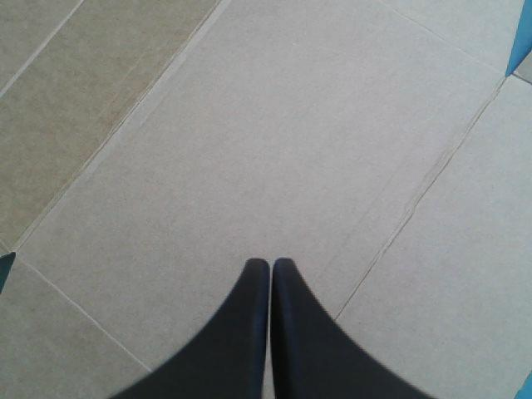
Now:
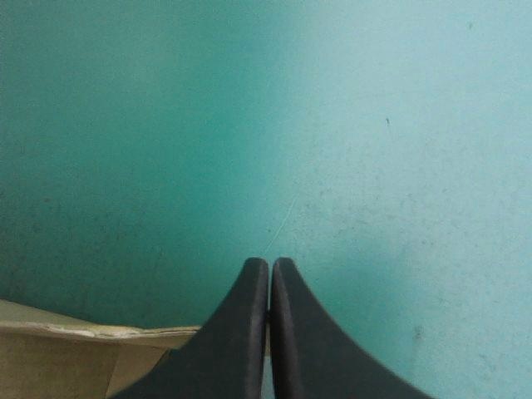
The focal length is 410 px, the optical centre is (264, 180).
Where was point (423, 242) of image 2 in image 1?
out of view
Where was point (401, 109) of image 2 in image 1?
out of view
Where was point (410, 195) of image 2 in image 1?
out of view
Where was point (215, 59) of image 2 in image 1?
out of view
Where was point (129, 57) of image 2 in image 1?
out of view
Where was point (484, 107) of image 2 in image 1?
out of view
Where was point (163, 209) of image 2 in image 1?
out of view
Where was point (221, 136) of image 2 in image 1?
out of view
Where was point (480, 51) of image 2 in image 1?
out of view
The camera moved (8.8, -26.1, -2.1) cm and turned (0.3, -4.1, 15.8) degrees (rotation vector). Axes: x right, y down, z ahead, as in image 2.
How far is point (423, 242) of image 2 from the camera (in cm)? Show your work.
Match in image 1: out of view, so can't triangulate
Depth by eye ≈ 27.8 cm
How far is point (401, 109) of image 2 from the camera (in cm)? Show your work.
Match in image 1: out of view, so can't triangulate
Depth by eye ≈ 29.7 cm
